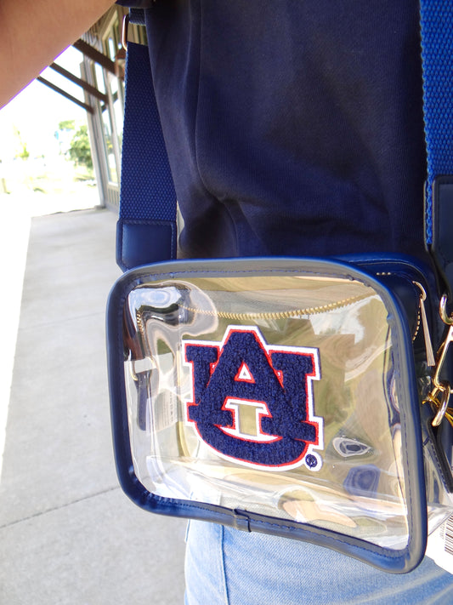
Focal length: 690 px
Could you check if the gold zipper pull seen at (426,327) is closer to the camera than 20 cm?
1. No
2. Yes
1. No
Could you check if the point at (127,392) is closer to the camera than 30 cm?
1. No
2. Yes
1. No
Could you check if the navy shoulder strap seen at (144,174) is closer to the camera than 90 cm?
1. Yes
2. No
1. Yes
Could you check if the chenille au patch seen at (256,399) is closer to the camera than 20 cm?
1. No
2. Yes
1. No
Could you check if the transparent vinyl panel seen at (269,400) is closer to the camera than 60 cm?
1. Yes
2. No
1. Yes
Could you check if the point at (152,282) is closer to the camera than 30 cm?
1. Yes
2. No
2. No
